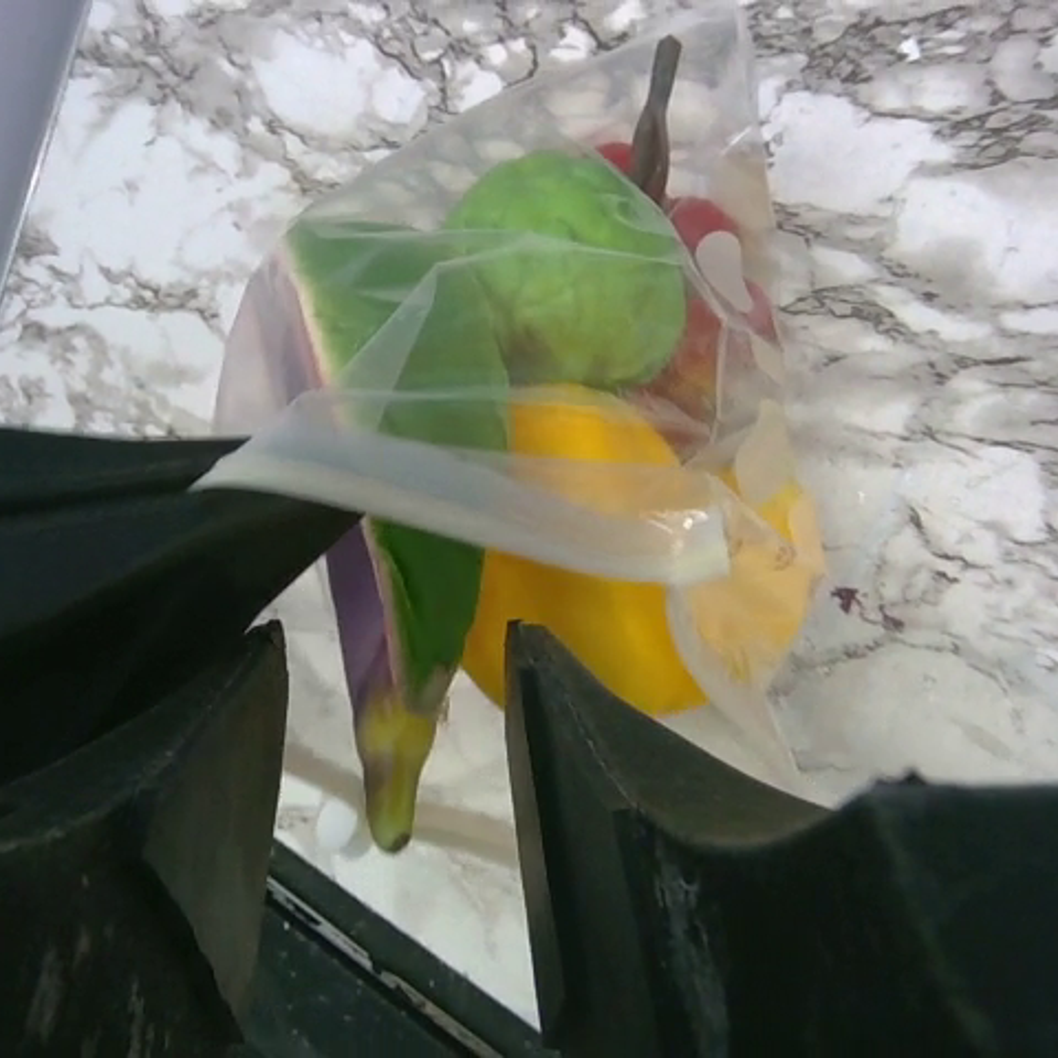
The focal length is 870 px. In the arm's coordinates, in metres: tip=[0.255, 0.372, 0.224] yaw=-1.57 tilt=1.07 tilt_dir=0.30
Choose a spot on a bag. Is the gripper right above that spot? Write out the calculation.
Bag: at (552, 320)
Where the gripper would land: (685, 643)
Offset right in the image ~ 0.011 m (measured in the arm's xy plane; from this camera angle, the point appears left of the landing spot)
Offset up in the image ~ 0.073 m
Image right, in the arm's axes = (cos(yaw), sin(yaw)) = (cos(-1.57), sin(-1.57)) = (0.001, -1.000)
Image up, in the arm's axes = (-sin(yaw), cos(yaw)) = (1.000, 0.001)
Move = offset right * image right + offset up * image up = 0.011 * (0.001, -1.000) + 0.073 * (1.000, 0.001) = (0.073, -0.011) m
Target = tip + move = (0.255, 0.372) + (0.073, -0.011) = (0.328, 0.361) m
Distance to move = sqrt(0.073**2 + (-0.011)**2) = 0.074 m
Lined up (within 0.02 m)? 0.074 >= 0.02, so no
